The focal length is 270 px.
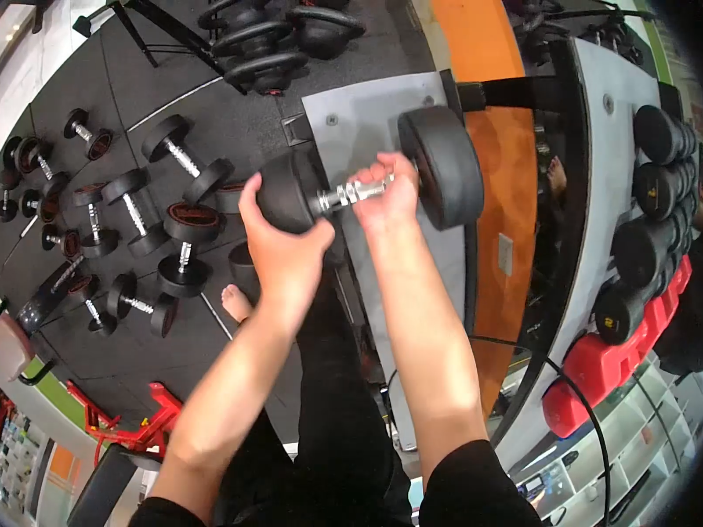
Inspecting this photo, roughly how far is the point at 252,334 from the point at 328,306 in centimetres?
30.2

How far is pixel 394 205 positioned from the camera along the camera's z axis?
1.026 ft

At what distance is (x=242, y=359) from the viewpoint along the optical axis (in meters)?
0.234

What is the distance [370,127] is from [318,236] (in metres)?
0.222

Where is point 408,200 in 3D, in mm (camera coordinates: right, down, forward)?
(68, -74, 310)

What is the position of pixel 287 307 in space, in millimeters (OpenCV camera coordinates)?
(-62, 43, 258)

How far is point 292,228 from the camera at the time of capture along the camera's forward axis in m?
0.294

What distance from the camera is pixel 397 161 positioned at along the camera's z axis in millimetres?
328

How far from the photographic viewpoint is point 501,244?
2.315 feet

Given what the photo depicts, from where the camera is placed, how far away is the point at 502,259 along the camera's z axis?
2.377 ft

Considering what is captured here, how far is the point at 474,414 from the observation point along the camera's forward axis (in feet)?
0.765

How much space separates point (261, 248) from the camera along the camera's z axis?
0.887 ft

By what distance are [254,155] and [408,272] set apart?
2.072 ft

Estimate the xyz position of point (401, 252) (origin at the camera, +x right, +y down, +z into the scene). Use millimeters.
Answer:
(55, -12, 298)

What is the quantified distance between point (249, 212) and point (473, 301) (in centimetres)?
52.0

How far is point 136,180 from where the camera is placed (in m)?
0.656

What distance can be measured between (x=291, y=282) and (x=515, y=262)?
666mm

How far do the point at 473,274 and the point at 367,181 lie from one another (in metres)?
0.336
